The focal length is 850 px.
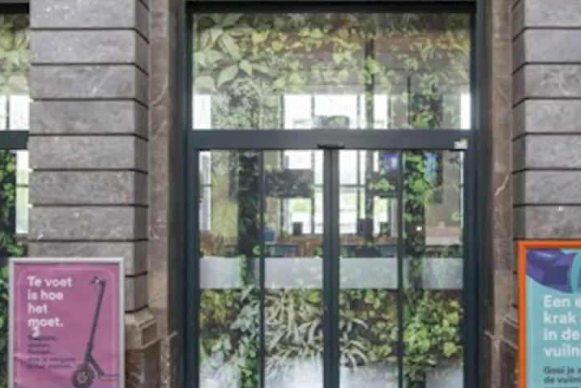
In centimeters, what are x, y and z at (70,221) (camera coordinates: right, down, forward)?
(-212, 27, 835)

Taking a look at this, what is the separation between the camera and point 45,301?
7862mm

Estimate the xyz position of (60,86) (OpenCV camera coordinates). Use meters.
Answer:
(-2.23, -1.05, 8.43)

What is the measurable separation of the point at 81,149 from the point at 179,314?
2.24m

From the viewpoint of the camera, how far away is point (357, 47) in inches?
387

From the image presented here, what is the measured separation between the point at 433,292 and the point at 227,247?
2406 millimetres

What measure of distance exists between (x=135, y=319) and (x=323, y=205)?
8.32ft

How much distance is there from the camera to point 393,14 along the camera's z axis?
9.80 m

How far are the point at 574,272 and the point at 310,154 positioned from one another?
416cm

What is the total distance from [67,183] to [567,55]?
505 centimetres

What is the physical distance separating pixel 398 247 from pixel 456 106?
175cm

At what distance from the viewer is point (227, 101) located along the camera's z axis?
9.85 m

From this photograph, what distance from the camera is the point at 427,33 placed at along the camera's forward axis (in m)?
9.77

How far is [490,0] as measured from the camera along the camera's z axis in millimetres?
9268

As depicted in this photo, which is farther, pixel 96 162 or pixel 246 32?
pixel 246 32

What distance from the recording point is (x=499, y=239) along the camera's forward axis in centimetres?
901

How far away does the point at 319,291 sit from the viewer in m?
9.64

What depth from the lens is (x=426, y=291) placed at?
958cm

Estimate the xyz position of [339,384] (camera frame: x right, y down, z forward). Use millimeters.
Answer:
(561, 2156, 9574)
